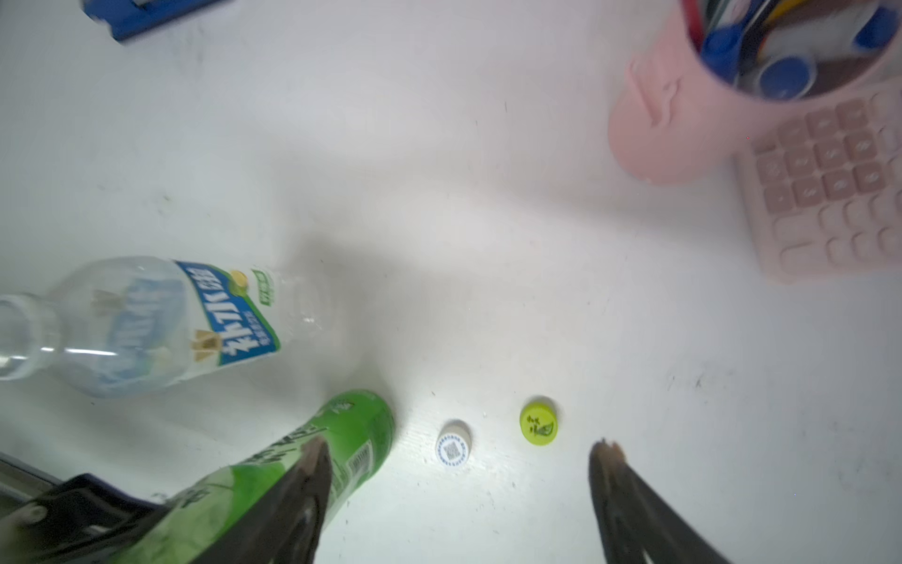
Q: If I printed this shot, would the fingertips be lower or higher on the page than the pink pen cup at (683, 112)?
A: lower
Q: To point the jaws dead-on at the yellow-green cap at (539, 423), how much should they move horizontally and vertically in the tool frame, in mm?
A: right by 67 mm, then down by 124 mm
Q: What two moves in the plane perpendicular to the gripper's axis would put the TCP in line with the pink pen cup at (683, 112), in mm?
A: right by 133 mm, then up by 87 mm
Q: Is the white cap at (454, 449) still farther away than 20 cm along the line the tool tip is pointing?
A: no
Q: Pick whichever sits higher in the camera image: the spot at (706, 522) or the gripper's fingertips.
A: the gripper's fingertips
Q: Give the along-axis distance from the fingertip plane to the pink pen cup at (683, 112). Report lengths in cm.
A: 14.6 cm
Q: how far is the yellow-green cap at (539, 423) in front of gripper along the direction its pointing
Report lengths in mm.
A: 120 mm
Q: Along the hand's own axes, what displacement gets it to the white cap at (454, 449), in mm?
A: left by 2 mm, then down by 152 mm, then forward by 118 mm
